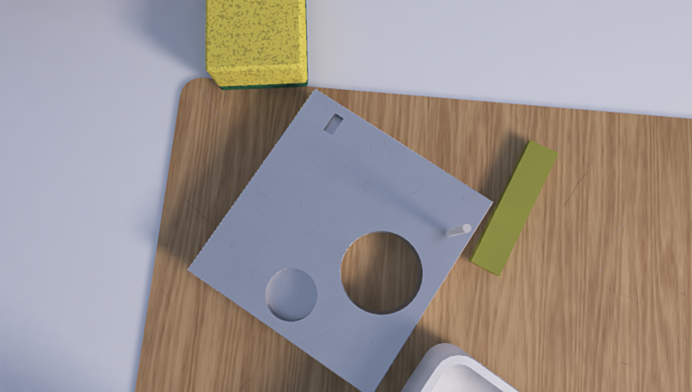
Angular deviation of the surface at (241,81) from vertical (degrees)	1
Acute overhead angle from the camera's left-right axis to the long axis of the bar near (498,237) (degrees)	62
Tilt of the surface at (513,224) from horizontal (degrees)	0
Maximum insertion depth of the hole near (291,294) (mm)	9
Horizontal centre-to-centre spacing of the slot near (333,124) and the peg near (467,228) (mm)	97
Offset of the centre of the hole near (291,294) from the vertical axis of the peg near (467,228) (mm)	101
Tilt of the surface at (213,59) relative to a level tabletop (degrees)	0
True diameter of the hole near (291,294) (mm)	31
